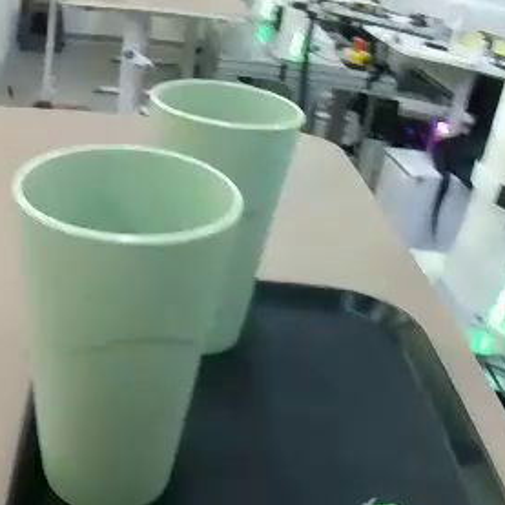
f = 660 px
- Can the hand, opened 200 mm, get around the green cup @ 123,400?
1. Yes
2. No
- 1
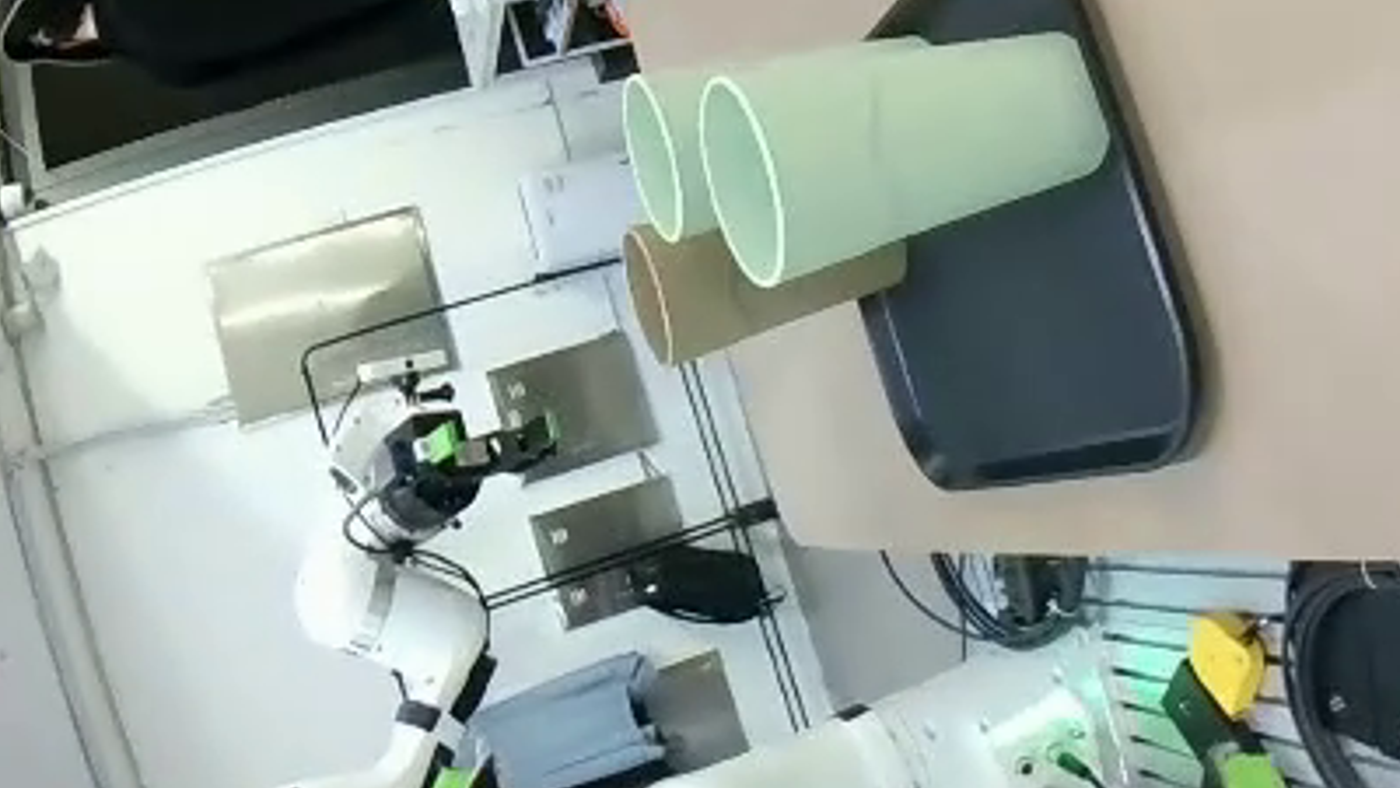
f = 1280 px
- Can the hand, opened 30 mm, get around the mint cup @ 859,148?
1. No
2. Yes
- 1
